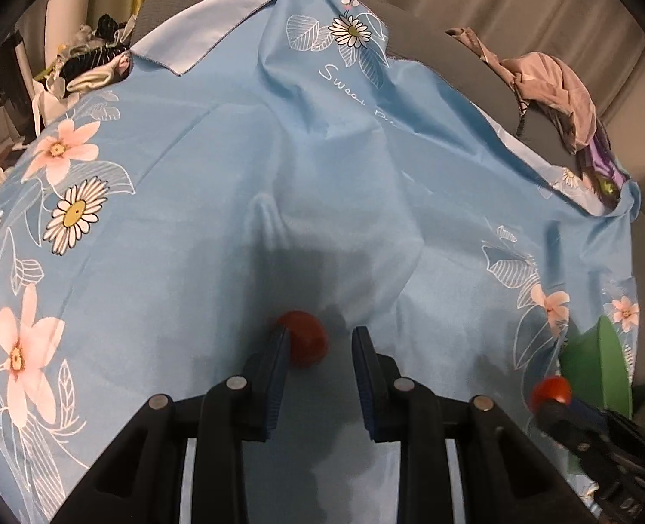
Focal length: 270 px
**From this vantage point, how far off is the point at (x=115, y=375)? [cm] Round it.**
10cm.

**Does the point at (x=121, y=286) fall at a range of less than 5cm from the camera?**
No.

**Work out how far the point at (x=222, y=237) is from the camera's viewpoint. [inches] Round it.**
7in.

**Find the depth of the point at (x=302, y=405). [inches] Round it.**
5in.

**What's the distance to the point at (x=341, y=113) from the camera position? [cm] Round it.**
23cm.

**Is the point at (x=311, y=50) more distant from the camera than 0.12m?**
Yes.

